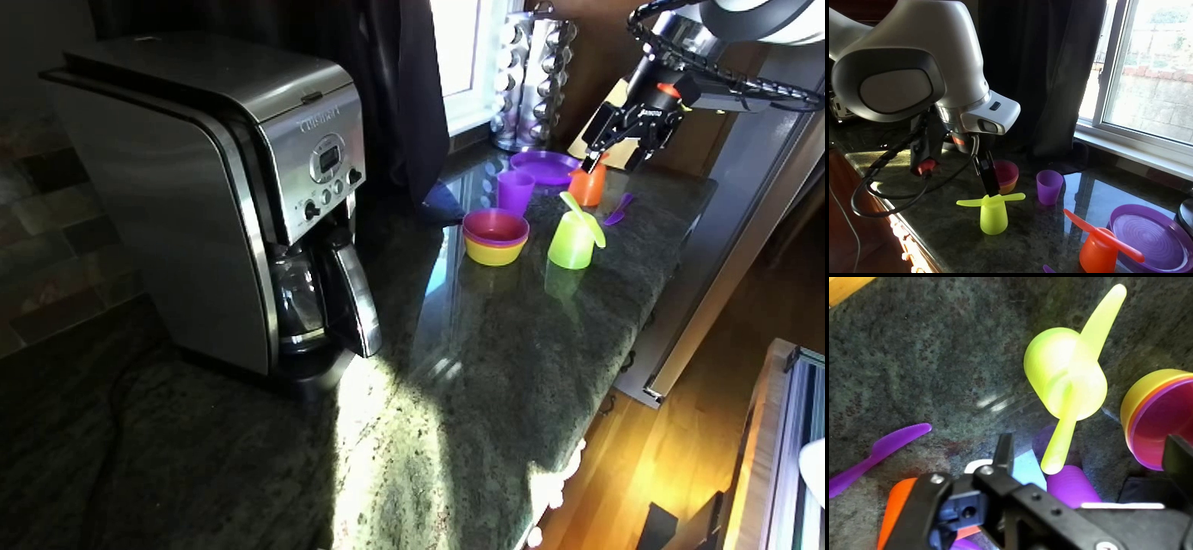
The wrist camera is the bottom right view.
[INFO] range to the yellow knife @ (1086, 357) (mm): 227
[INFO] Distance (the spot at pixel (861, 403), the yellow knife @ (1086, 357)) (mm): 246
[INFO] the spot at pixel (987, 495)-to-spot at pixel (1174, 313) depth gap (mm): 178
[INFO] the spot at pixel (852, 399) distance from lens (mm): 317
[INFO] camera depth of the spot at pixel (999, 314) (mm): 280
